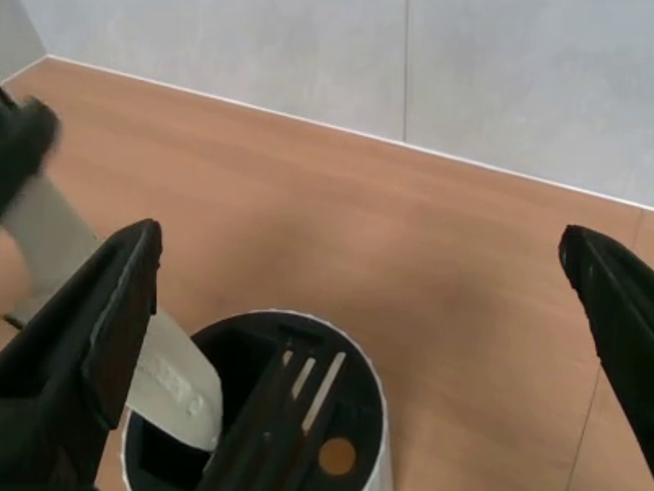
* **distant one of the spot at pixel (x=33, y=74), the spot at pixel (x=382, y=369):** The spot at pixel (x=33, y=74).
